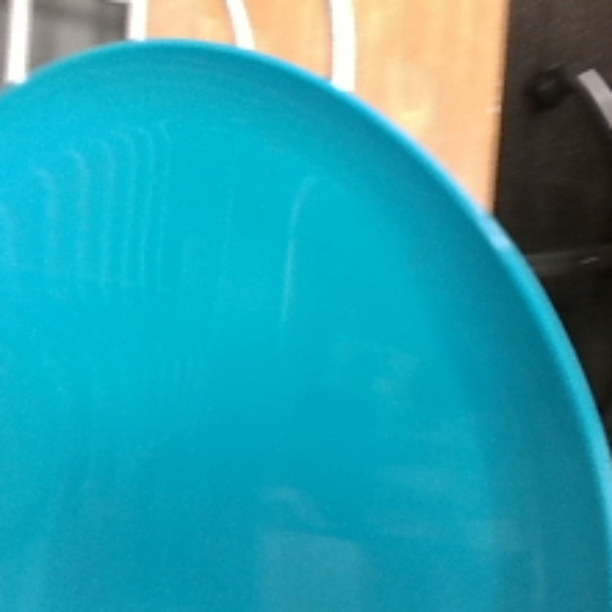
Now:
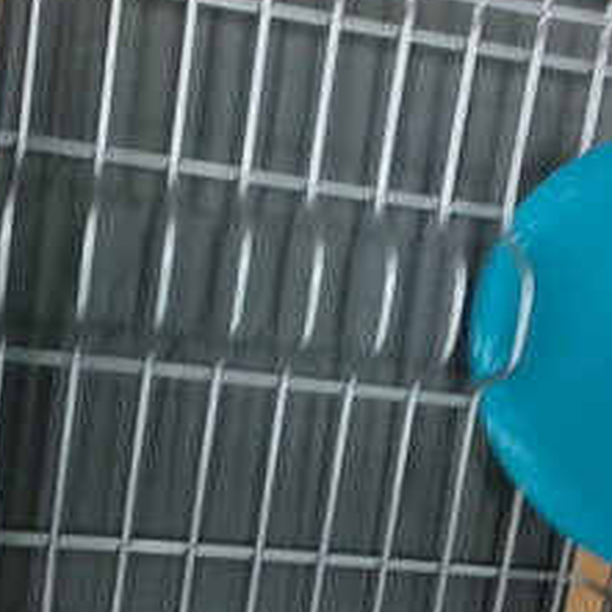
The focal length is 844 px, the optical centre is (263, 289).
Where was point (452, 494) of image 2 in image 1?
out of view
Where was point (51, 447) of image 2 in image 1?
out of view
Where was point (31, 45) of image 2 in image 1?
out of view
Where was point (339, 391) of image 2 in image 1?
out of view
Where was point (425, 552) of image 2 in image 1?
out of view
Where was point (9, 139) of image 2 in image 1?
out of view
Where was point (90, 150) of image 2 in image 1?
out of view
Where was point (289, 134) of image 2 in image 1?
out of view
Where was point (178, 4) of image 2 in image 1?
out of view
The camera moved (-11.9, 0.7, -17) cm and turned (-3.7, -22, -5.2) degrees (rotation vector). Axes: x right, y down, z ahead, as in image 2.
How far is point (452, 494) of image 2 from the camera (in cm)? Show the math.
Same point in image 1: out of view, so can't triangulate
Depth by eye ≈ 41.0 cm
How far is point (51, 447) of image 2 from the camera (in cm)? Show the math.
Same point in image 1: out of view, so can't triangulate
Depth by eye ≈ 38.1 cm
